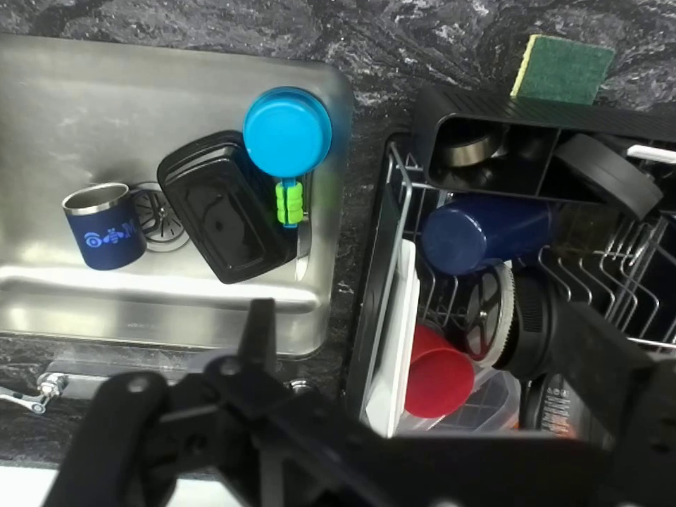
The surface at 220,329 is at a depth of 773 mm.
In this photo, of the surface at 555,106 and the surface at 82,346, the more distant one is the surface at 82,346.
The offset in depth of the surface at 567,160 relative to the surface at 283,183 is -321 mm.
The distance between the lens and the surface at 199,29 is 492 mm.
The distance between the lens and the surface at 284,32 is 500 mm.
